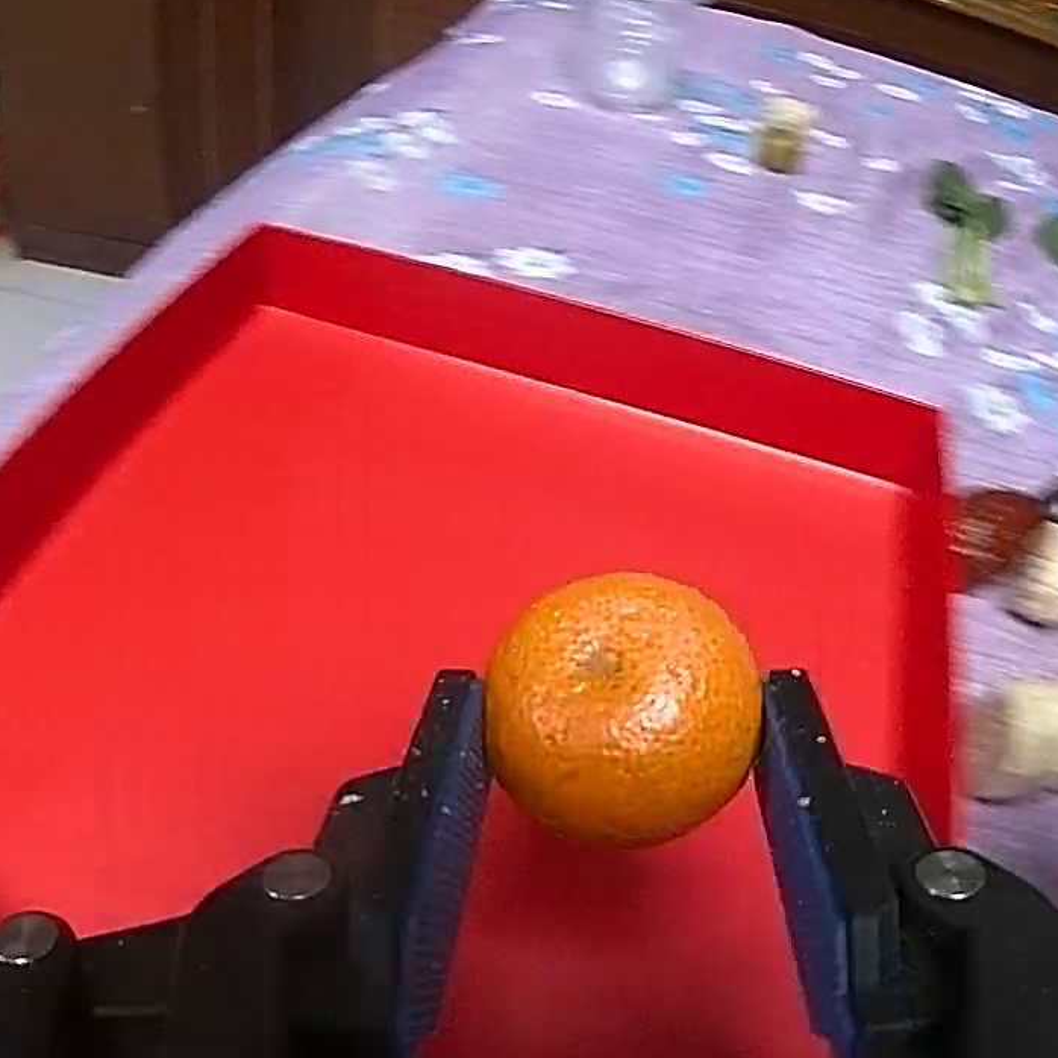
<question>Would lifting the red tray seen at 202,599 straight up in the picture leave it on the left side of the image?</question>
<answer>Yes</answer>
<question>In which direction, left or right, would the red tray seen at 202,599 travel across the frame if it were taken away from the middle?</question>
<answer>Left</answer>
